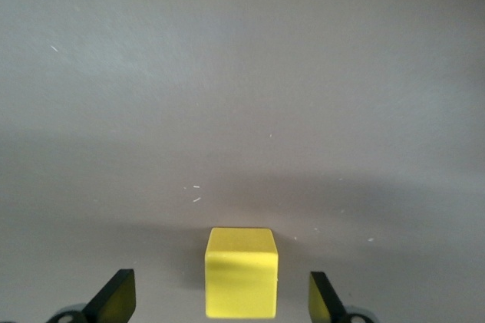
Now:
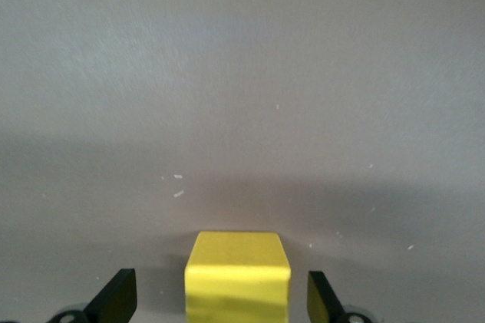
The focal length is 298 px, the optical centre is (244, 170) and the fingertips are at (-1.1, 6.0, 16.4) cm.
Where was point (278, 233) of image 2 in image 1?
[271, 229]
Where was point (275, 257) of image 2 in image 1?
[267, 246]
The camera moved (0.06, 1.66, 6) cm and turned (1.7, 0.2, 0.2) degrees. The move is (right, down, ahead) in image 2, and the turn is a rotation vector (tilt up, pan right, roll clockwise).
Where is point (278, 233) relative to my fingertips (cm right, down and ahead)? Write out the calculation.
In image 1: (271, 229)
Lens distortion: small
Without the rotation = (271, 229) rotated by (-1.7, -0.2, -0.2) degrees = (270, 238)
Parallax in x = 270 - 278 = -8 px, too small to triangulate
Depth ≈ 18.6 cm
Right of the camera = (x - centre x) × depth / focal length = (278 - 244) × 18.6 / 298 = 2.1 cm
Down from the camera = (y - centre y) × depth / focal length = (233 - 170) × 18.6 / 298 = 3.9 cm
Offset = (right, down, depth) - fingertips = (2.1, 3.9, 18.6) - (-1.1, 6.0, 16.4) = (3.2, -2.1, 2.2) cm
If I closed now, would that point be between the fingertips? no
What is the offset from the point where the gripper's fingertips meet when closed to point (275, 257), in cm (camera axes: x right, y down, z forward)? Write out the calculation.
In image 1: (267, 246)
Lens distortion: small
Without the rotation = (267, 246) rotated by (-1.7, -0.2, -0.2) degrees = (266, 255)
Parallax in x = 266 - 275 = -9 px, too small to triangulate
Depth ≈ 15.3 cm
Right of the camera = (x - centre x) × depth / focal length = (275 - 244) × 15.3 / 298 = 1.6 cm
Down from the camera = (y - centre y) × depth / focal length = (257 - 170) × 15.3 / 298 = 4.5 cm
Offset = (right, down, depth) - fingertips = (1.6, 4.5, 15.3) - (-1.1, 6.0, 16.4) = (2.7, -1.5, -1.1) cm
If I closed now, would that point be between the fingertips? maybe
